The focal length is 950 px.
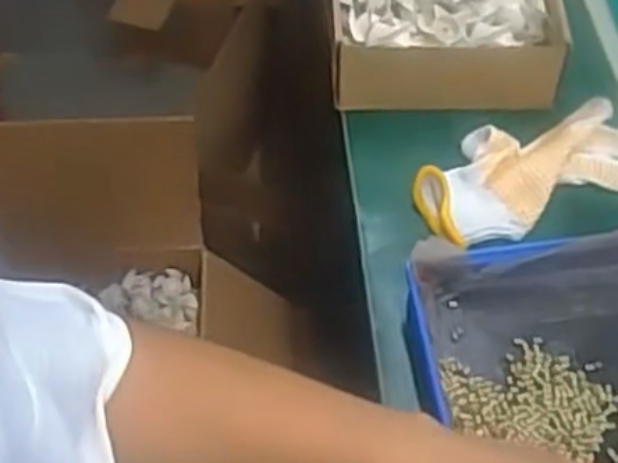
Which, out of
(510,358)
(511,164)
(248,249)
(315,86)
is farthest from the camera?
(315,86)

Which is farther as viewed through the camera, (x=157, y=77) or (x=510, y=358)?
(x=157, y=77)

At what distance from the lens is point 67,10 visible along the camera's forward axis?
194.2cm

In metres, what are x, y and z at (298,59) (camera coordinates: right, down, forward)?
(-0.019, -0.329, 1.823)

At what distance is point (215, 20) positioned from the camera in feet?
6.118

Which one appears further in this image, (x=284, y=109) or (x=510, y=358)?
(x=284, y=109)

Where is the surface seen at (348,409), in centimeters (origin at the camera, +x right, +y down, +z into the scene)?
(2.2, 9.7, 52.1)

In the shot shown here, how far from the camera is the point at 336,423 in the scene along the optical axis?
1.682 ft

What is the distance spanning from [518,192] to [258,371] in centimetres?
31.9

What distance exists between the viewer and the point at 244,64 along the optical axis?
187.0 cm

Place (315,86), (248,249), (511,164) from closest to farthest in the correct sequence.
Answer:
1. (511,164)
2. (248,249)
3. (315,86)

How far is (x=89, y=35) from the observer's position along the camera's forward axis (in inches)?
75.03

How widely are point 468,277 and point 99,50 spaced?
1396mm

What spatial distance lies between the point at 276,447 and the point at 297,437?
0.013m

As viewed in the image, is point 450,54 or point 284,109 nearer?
point 450,54

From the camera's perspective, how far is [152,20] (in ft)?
6.093

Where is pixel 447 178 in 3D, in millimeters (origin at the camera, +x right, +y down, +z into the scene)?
(109, -42, 744)

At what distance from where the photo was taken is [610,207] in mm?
785

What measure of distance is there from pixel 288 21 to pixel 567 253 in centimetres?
123.0

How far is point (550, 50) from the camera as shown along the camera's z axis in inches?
30.88

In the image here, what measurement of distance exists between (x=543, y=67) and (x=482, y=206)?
143mm

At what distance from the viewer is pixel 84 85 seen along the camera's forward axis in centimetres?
193.9

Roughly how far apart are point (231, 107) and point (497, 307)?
4.174ft
